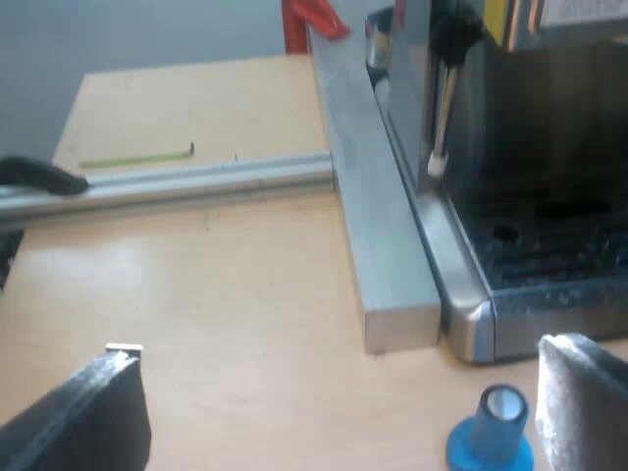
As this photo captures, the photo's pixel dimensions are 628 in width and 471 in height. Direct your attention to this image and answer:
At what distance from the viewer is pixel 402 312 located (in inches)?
15.37

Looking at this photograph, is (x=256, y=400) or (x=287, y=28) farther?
(x=287, y=28)

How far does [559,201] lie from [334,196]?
194 mm

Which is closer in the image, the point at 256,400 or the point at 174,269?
the point at 256,400

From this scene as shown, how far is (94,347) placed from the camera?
1.443 feet

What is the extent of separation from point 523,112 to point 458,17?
10.0 centimetres

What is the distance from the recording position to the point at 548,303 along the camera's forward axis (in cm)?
37.9

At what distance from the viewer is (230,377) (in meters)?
0.415

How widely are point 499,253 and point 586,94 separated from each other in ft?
0.418

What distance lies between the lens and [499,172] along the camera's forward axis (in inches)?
17.92

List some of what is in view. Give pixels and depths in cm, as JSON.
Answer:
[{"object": "blue tamper", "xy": [494, 432], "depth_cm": 32.1}, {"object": "espresso machine", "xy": [549, 245], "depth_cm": 41.0}]

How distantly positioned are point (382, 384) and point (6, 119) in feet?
3.082

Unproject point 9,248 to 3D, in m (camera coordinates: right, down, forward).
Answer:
(-0.272, -0.001, 0.522)

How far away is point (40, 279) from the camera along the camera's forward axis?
0.492 meters

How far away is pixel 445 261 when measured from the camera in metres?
0.411

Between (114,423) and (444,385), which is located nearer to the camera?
(114,423)

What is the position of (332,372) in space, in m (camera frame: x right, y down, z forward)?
(0.007, 0.085, 0.413)

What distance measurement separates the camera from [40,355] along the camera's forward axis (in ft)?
1.438
